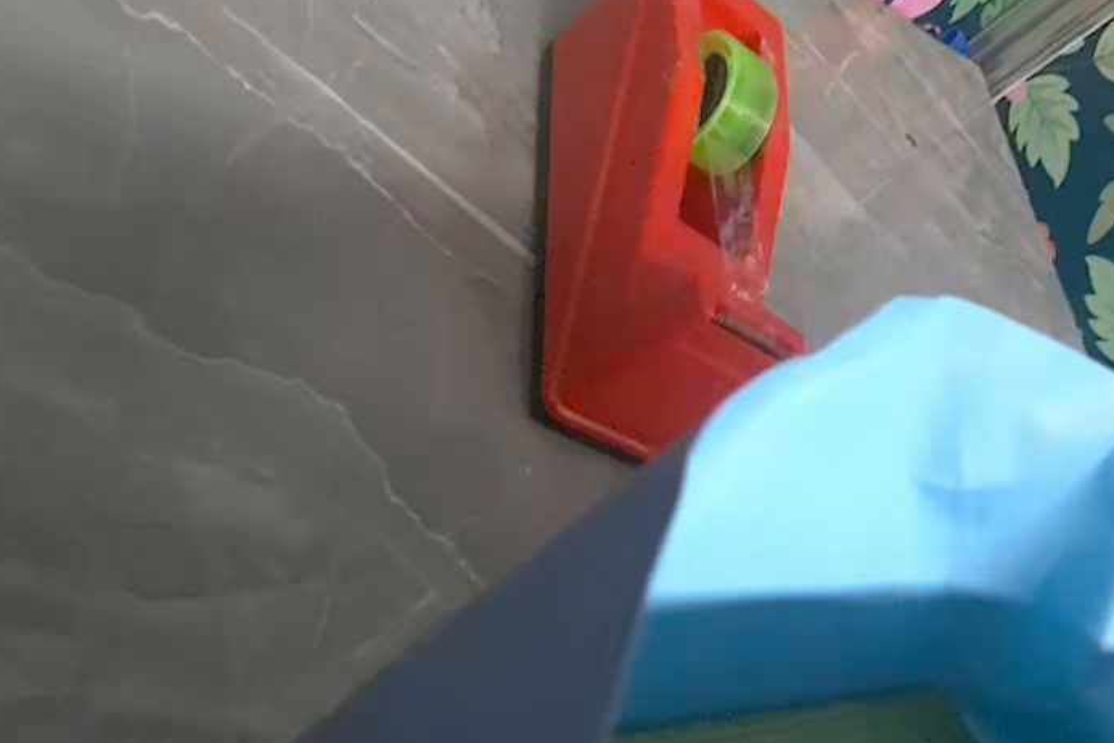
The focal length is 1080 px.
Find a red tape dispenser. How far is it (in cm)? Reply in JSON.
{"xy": [667, 97], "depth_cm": 32.9}
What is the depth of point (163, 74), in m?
0.28
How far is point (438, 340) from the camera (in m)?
0.31
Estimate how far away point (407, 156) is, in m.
0.33
